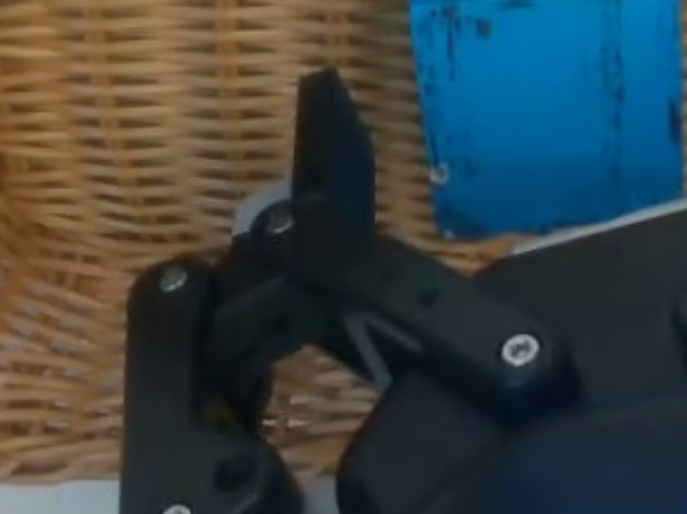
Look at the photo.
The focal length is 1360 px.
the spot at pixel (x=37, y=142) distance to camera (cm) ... 33
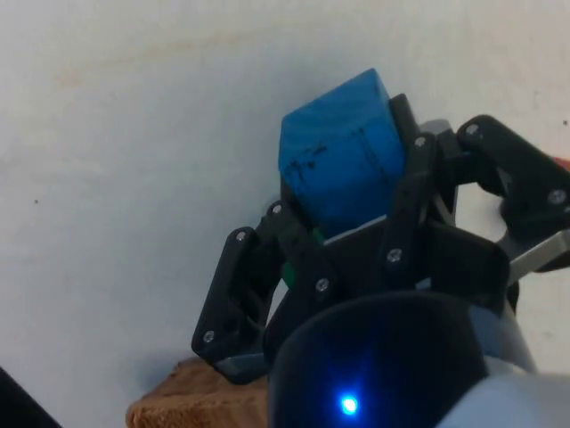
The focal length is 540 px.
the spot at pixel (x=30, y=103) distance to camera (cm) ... 38
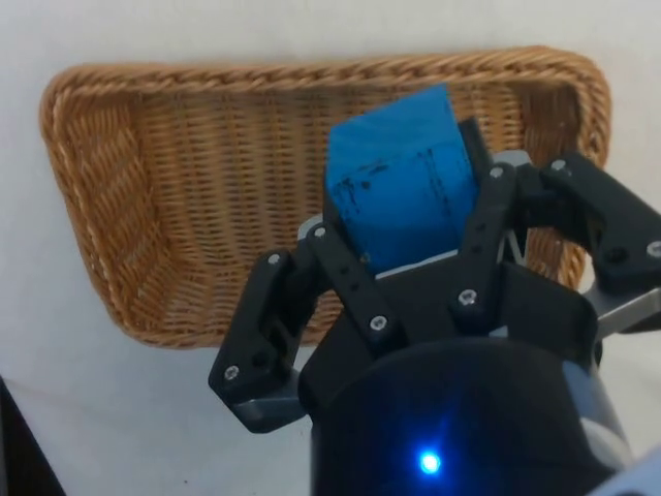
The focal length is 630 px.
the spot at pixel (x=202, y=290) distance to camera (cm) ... 44
